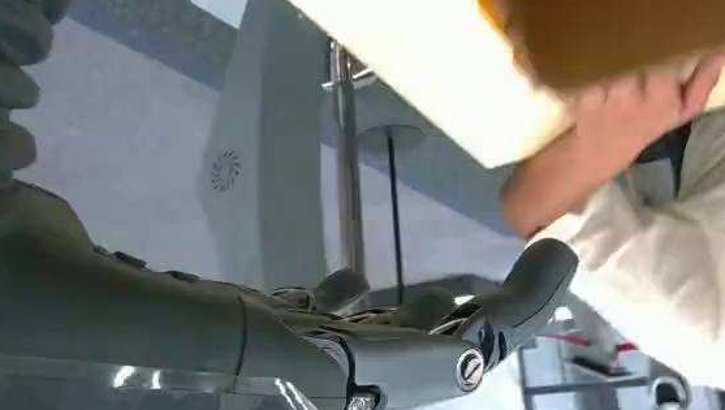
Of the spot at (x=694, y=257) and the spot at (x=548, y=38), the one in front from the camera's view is the spot at (x=548, y=38).
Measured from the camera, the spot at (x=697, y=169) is 25.5 inches away.
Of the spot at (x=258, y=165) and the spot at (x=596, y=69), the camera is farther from the spot at (x=258, y=165).
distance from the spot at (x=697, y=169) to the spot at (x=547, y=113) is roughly 10.9 inches
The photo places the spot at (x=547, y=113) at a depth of 19.9 inches.
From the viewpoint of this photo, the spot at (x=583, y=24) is 7.3 inches away.
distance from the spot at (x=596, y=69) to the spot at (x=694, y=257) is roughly 20.0 inches
